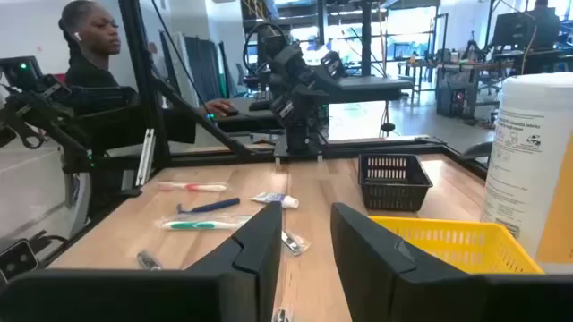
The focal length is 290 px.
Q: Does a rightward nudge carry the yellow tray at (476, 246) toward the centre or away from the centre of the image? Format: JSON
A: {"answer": "away from the centre"}
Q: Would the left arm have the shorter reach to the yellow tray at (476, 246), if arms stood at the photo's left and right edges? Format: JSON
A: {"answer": "no"}
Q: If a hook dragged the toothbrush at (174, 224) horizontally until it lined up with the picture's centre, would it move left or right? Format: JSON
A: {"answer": "right"}
